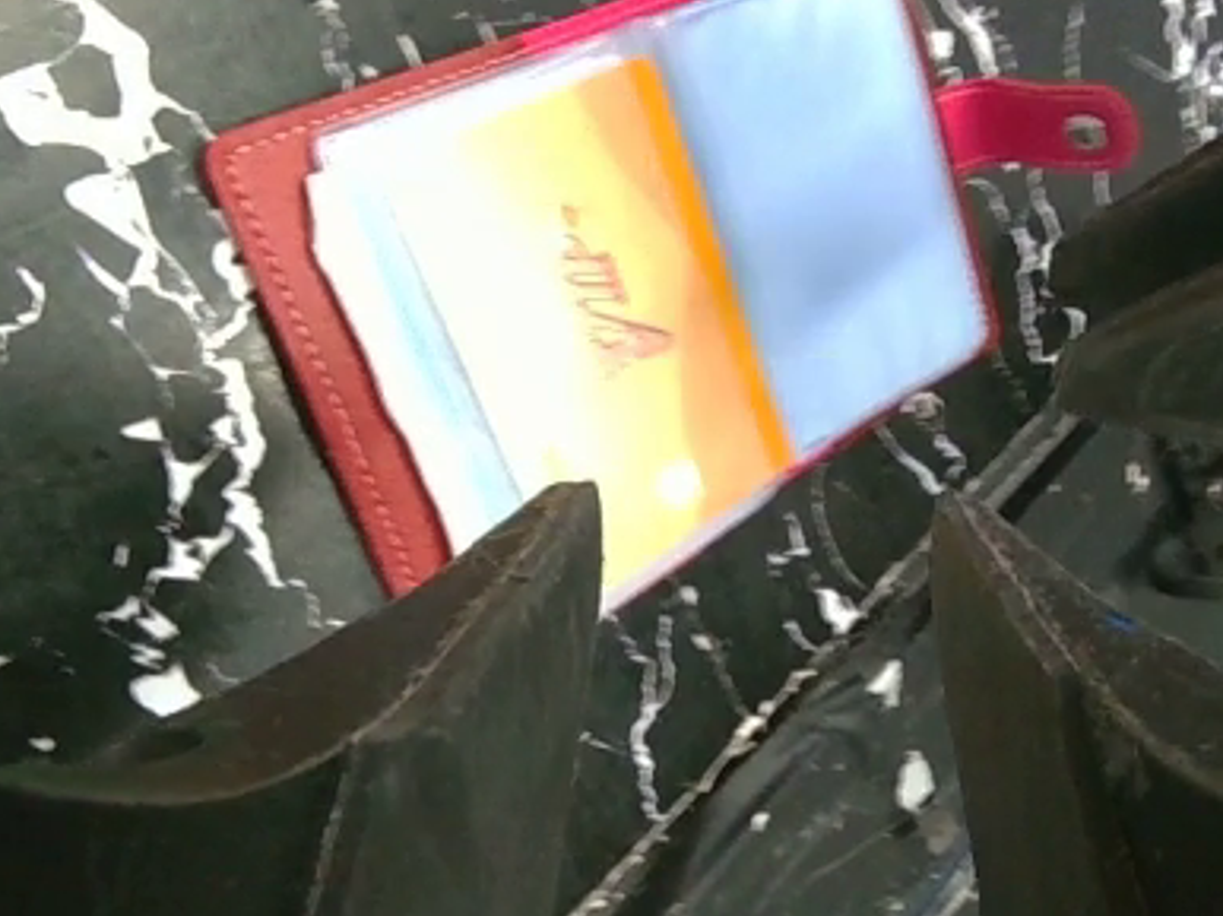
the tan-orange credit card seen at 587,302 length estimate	8.6 centimetres
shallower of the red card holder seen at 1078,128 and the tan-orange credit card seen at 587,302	The tan-orange credit card
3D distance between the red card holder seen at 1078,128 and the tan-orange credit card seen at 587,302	12.4 centimetres
